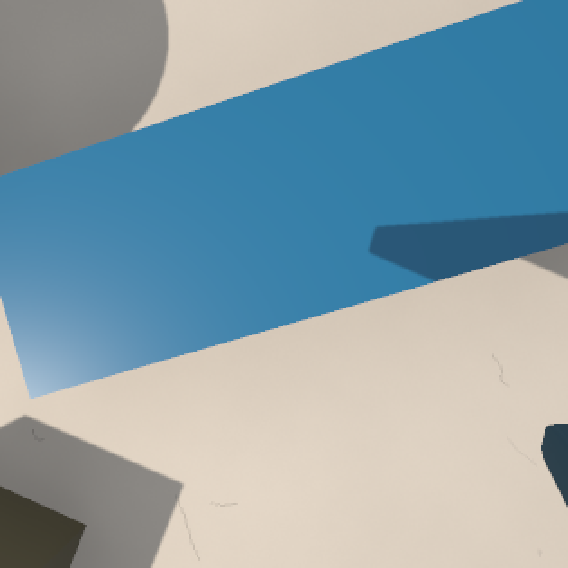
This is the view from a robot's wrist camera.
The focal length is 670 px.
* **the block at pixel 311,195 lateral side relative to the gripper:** right
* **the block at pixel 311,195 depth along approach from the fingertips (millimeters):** 94
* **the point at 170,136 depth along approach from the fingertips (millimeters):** 105
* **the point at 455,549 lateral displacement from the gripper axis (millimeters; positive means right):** 59
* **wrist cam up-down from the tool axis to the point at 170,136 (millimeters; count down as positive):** -15
